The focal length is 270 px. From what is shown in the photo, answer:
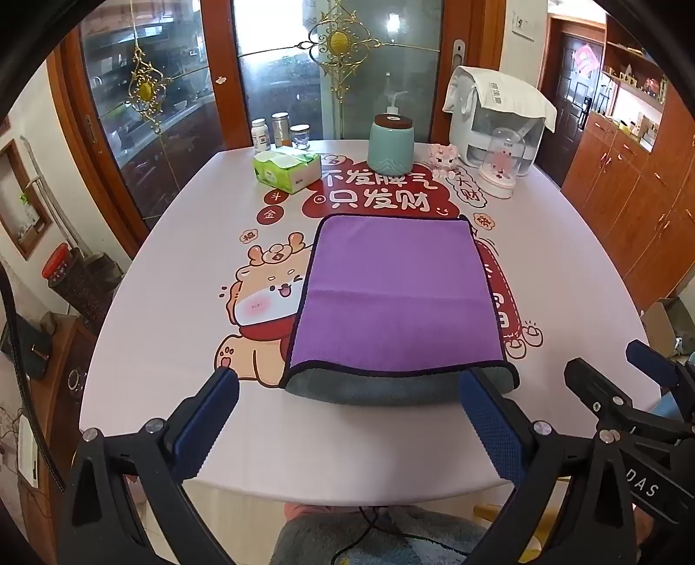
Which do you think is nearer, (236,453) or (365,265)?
(236,453)

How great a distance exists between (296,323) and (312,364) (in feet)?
0.267

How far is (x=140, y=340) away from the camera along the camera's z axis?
33.9 cm

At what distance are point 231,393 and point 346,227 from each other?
406 millimetres

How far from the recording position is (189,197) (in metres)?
0.579

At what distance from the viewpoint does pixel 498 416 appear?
0.072 metres

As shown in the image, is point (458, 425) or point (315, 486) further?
point (458, 425)

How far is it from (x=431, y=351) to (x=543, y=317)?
8.73 inches

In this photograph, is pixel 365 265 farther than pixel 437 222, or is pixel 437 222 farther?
pixel 437 222

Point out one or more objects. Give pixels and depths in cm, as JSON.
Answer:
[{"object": "white appliance", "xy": [495, 121], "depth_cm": 52.4}, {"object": "teal jar", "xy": [389, 144], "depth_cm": 52.4}, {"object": "towel", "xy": [391, 299], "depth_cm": 37.7}, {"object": "tissue pack", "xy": [286, 170], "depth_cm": 50.2}, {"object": "table", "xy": [165, 347], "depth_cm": 33.5}]

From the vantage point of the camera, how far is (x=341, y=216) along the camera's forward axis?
0.487 metres

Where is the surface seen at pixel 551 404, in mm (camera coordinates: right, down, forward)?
(291, 155, 271)

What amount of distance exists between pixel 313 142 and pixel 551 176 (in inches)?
119.07

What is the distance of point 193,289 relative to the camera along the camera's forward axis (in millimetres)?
400

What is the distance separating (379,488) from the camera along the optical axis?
234mm

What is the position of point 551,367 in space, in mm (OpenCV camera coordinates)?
(311, 109, 304)

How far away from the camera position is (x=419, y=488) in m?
0.231

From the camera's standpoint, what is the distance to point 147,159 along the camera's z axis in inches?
32.99
